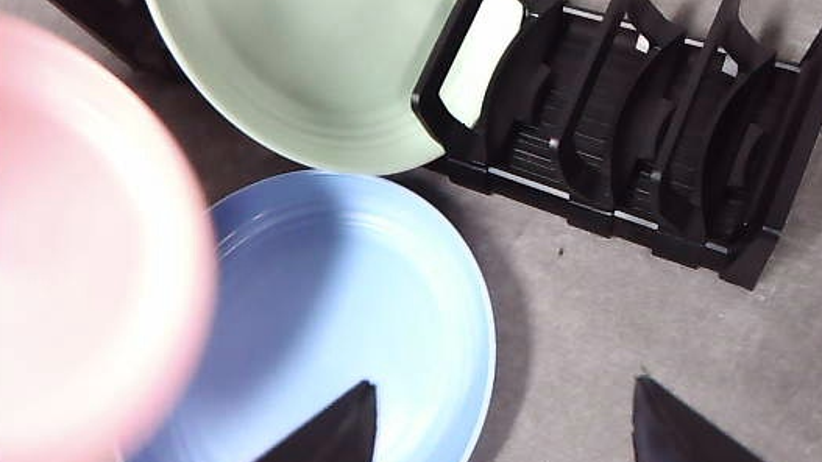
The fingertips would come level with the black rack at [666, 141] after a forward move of 0.183 m.
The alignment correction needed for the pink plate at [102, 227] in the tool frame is 0.172 m left and 0.035 m down.
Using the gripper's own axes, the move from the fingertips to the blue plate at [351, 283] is 0.080 m left, 0.088 m down and 0.235 m forward.
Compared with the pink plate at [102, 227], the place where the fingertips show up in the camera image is lower.
